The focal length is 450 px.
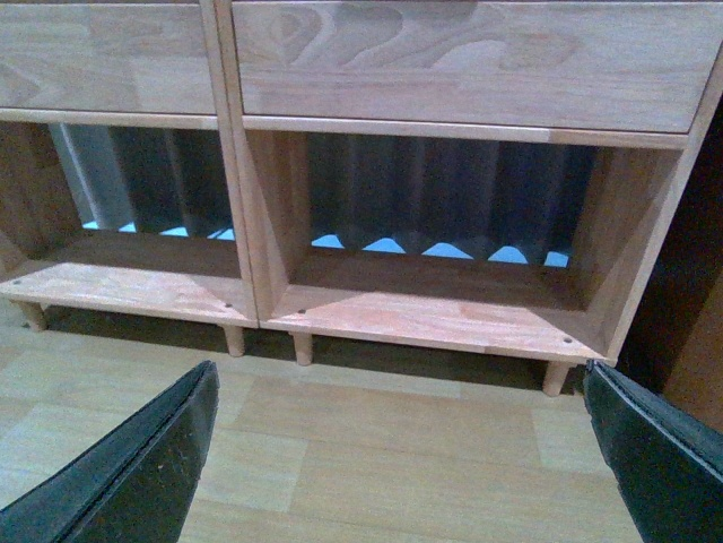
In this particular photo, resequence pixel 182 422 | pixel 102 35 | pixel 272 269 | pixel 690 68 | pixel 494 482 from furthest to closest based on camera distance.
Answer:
1. pixel 272 269
2. pixel 494 482
3. pixel 102 35
4. pixel 690 68
5. pixel 182 422

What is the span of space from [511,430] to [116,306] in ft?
2.472

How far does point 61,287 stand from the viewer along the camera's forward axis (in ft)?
2.957

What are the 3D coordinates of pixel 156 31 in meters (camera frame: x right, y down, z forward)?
(-0.255, -0.305, 0.554)

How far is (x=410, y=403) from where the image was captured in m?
0.776

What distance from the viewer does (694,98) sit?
49.7 cm

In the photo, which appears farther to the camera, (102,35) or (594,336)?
(594,336)

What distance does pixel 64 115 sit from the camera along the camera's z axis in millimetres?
629

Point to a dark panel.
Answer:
(689, 294)

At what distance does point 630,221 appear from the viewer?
650mm

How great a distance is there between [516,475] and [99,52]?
828 millimetres

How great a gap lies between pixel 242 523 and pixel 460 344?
43.3 cm

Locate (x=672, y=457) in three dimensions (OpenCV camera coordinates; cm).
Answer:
(5.3, 3.1, 7.6)

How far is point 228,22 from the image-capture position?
0.527 meters

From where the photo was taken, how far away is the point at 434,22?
495mm

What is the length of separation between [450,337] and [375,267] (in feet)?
0.801

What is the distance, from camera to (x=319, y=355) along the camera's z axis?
2.813ft

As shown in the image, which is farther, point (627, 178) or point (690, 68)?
point (627, 178)
